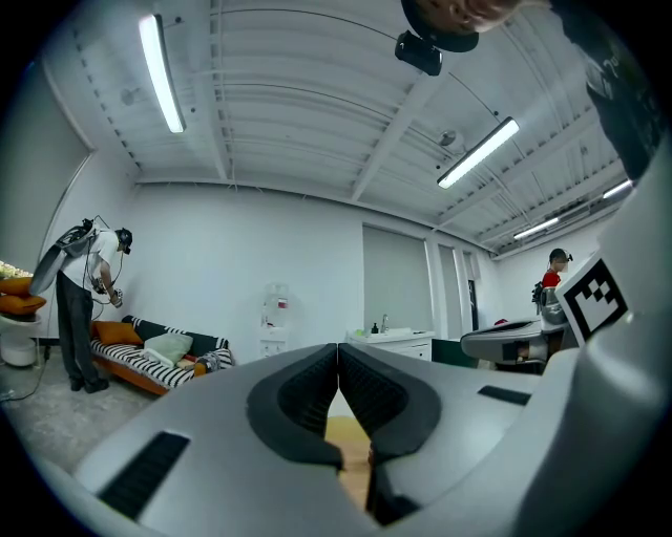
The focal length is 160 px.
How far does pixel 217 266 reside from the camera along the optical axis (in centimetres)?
162.7

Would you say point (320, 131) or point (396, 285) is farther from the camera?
point (396, 285)

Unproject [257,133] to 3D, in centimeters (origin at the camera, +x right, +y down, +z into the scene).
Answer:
(-86.8, -151.7, 134.3)

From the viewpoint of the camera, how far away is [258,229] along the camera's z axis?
188.9 cm

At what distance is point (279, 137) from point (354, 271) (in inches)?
74.06

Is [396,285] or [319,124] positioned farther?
[396,285]

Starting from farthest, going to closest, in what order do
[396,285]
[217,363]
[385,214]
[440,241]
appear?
[440,241] > [385,214] > [396,285] > [217,363]

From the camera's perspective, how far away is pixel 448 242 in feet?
10.014

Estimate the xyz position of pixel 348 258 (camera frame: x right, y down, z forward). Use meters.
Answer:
(0.168, -0.149, 2.155)

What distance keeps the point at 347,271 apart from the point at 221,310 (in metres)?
1.608

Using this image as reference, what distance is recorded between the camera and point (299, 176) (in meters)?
2.007

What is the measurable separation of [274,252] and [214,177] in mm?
1413

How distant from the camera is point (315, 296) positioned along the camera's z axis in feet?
6.211

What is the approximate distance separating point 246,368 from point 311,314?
6.002ft

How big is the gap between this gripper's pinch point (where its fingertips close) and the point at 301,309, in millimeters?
1794

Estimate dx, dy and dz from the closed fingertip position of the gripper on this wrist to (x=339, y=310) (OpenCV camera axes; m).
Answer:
(0.041, 0.464, 1.821)

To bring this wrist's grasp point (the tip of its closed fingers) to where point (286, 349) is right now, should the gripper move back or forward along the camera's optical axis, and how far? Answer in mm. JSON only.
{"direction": "forward", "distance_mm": 1267}

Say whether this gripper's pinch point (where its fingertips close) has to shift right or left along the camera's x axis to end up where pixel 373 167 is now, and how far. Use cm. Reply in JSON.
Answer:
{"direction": "right", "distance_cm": 43.3}

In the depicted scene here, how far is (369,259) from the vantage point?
2354 millimetres

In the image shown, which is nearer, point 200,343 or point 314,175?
point 200,343

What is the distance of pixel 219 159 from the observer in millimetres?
1417

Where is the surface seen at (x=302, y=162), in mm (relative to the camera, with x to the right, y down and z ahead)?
(-417, -1370, 1775)

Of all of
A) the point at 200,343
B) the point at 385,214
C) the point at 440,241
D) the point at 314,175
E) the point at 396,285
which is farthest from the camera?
the point at 440,241

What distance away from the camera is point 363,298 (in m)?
2.087

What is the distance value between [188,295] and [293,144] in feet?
6.993

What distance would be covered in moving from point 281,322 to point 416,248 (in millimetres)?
2586

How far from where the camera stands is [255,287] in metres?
1.711
